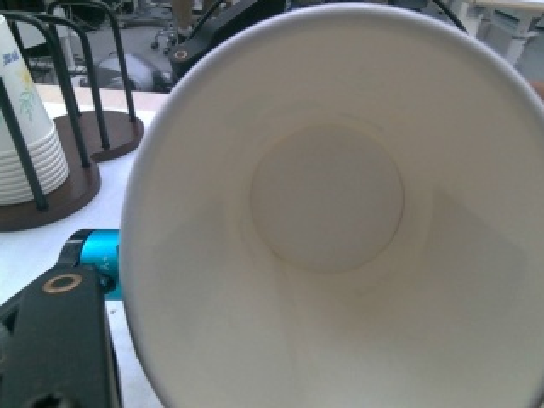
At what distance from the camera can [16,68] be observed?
0.254m

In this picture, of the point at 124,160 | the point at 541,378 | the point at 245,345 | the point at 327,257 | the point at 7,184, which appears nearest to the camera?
the point at 541,378

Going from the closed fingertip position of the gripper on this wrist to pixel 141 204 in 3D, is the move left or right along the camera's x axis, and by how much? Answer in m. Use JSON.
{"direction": "left", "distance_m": 0.039}

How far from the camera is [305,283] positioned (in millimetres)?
112

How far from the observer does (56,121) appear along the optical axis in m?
0.412

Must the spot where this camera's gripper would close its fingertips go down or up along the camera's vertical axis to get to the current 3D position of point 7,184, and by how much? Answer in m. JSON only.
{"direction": "up", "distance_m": 0.022}

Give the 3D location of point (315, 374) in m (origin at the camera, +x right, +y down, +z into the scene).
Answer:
(0.011, 0.041, 0.089)

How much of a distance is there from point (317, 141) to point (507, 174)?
0.050 metres

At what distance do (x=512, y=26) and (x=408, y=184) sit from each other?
3382 mm

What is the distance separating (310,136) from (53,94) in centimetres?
50.9

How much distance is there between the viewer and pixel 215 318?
0.085 m

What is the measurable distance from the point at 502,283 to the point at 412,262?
2.5 centimetres

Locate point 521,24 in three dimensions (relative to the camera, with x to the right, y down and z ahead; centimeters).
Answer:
(170.7, -123.0, 243.7)

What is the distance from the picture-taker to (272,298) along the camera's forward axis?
101 millimetres

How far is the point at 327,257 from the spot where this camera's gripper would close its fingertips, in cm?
1.0

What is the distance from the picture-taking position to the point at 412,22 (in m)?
0.062

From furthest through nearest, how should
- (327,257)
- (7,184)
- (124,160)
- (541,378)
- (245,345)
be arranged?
(124,160)
(7,184)
(327,257)
(245,345)
(541,378)

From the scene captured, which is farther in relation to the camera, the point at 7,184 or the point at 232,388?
the point at 7,184

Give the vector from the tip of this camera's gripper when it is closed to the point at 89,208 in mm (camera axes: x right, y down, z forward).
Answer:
(-165, -4, 198)

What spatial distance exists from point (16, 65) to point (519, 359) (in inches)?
12.32

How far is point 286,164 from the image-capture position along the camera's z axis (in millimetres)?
108

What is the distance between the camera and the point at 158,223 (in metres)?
0.074

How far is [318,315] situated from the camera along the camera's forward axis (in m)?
0.103

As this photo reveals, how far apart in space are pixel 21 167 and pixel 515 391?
315 millimetres

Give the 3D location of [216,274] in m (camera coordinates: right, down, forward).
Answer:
(-0.013, 0.017, 0.090)

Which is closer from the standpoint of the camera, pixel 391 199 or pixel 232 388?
pixel 232 388

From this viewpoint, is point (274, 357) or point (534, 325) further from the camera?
point (274, 357)
